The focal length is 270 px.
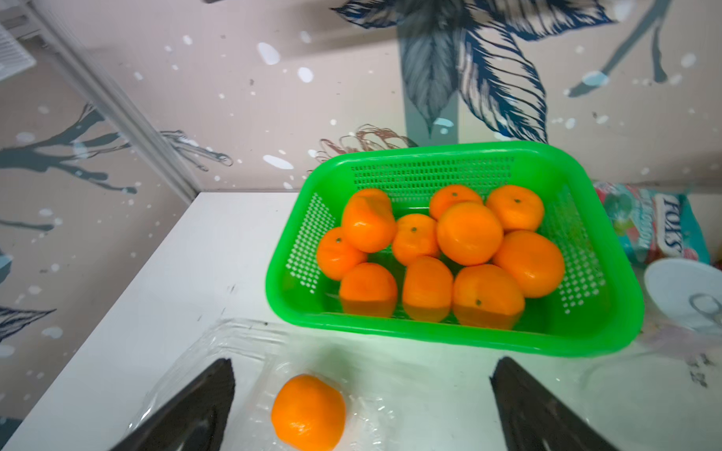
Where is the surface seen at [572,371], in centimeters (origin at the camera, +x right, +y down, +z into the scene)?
(22.6, 14.5, 28.3)

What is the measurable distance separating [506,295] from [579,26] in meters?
0.312

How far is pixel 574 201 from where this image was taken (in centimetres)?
30.6

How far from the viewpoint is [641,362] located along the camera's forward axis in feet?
0.898

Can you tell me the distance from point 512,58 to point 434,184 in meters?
0.186

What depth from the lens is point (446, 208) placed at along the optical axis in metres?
0.374

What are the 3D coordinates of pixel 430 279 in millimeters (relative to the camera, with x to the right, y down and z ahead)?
(80, 57, 302)

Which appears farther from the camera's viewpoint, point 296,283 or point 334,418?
point 296,283

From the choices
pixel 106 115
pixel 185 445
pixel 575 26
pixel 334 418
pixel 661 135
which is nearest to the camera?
pixel 185 445

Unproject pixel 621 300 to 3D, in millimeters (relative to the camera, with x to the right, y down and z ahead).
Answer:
(226, 61, 227)

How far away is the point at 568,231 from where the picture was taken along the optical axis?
0.314 meters

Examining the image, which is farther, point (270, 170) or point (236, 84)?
point (270, 170)

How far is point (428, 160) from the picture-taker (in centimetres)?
40.3

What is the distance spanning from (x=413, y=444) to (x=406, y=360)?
75mm

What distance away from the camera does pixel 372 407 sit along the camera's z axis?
0.306 m

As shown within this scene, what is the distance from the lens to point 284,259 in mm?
342

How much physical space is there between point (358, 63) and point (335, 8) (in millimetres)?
70

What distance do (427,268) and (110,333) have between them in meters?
0.530

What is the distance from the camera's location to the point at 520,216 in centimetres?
34.7

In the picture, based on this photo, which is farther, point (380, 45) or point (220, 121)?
point (220, 121)

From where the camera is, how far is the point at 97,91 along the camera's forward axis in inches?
19.17

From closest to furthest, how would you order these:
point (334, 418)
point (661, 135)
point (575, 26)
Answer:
point (334, 418), point (575, 26), point (661, 135)

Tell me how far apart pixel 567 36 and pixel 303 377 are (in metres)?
0.482
